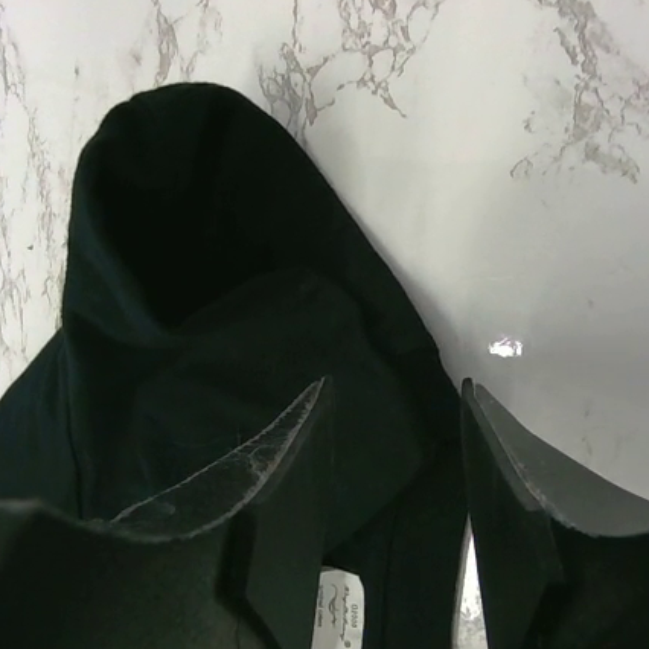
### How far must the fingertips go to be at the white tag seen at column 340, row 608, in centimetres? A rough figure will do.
About 9 cm straight-line.

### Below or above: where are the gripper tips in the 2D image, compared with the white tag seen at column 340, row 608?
In the 2D image, the gripper tips are above the white tag seen at column 340, row 608.

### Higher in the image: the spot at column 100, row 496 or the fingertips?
In the image, the fingertips appear higher than the spot at column 100, row 496.

